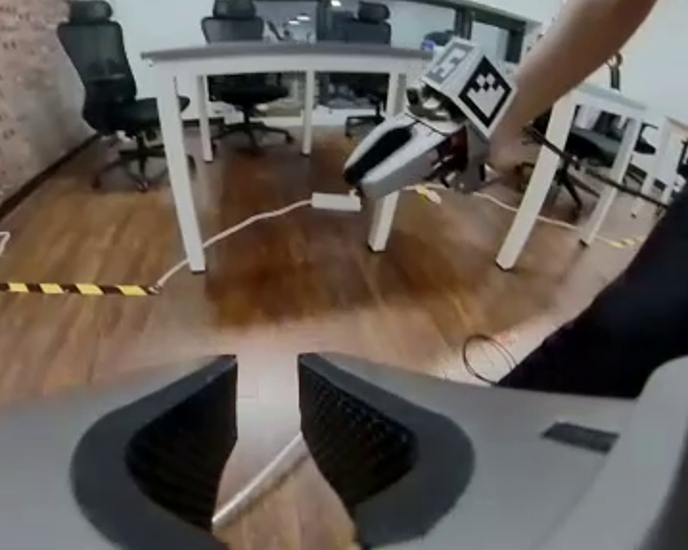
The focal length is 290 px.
Operator: Which one's nearer, point (115, 353) or point (188, 219)?
Robot: point (115, 353)
Operator: Which one's nearer, point (163, 46) or point (54, 31)?
Robot: point (54, 31)
Operator: Which one's nearer, point (68, 343) or point (167, 273)?
Robot: point (68, 343)
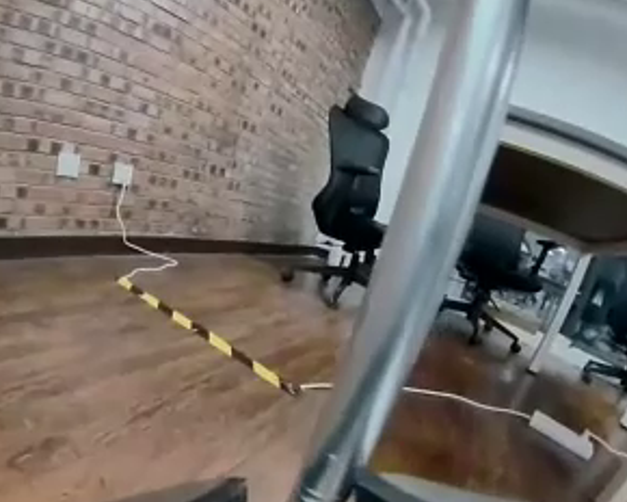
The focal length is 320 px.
Operator: Which one's nearer, point (195, 172) or point (509, 431)?
Robot: point (509, 431)
Operator: Which one's nearer, point (145, 83) or point (221, 65)?
Robot: point (145, 83)
Operator: Which one's nearer, point (210, 174) or point (128, 226)?
Robot: point (128, 226)
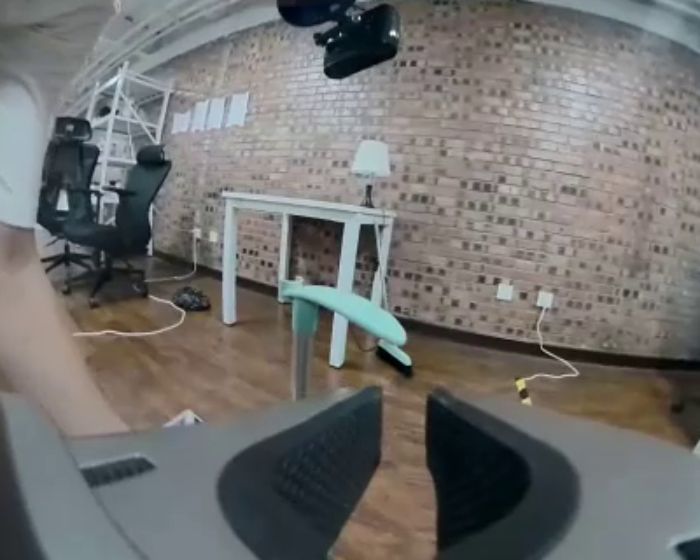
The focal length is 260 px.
Operator: Which one's nearer, point (205, 280) or point (618, 314)?
Robot: point (618, 314)
Operator: Which one's nearer, point (576, 188) or point (233, 70)?
Robot: point (576, 188)
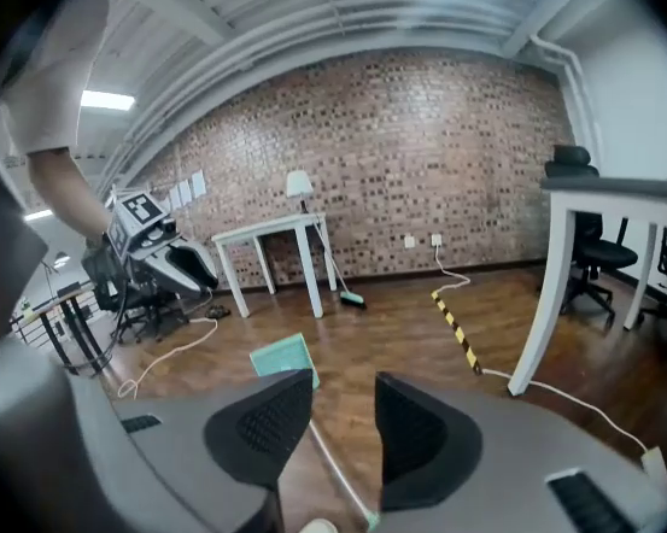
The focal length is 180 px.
Operator: Which one's nearer, point (445, 324) or point (247, 282)?
Robot: point (445, 324)
